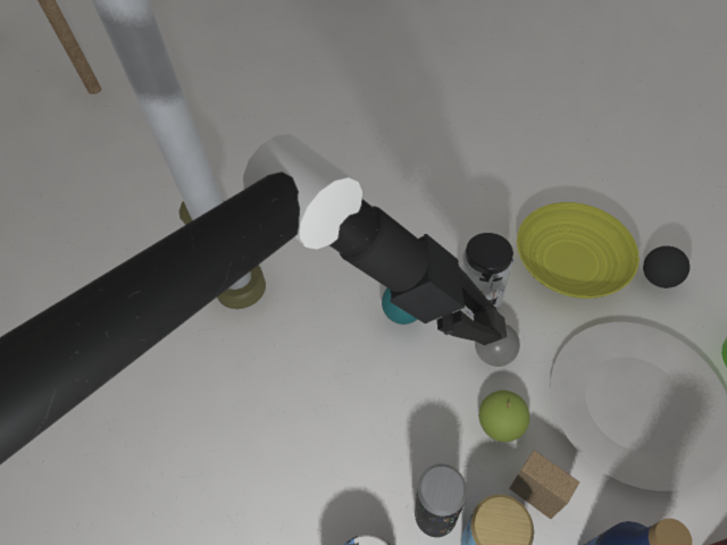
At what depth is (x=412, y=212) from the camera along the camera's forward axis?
0.978 metres

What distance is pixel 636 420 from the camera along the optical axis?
0.738m

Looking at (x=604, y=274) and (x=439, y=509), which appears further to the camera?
(x=604, y=274)

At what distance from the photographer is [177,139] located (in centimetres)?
62.0

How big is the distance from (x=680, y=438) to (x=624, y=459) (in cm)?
9.0

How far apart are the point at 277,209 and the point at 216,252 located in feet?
0.206

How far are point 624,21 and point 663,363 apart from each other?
0.912 m

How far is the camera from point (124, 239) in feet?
3.207

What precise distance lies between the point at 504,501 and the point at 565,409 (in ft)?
0.698

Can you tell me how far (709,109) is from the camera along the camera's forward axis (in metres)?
1.096

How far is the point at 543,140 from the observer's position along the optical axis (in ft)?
3.502

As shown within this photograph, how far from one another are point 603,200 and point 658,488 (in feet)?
1.651

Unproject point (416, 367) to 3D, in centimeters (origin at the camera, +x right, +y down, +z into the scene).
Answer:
(7.7, 13.9, 80.7)

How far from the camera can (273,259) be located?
0.935 m

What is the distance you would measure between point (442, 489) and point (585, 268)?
47.6 centimetres

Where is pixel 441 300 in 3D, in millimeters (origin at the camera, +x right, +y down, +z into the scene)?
(77, 28, 543)

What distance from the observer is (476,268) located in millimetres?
754

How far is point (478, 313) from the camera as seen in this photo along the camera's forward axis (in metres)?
0.655

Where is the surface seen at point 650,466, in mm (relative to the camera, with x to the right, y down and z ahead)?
(371, 251, 697)
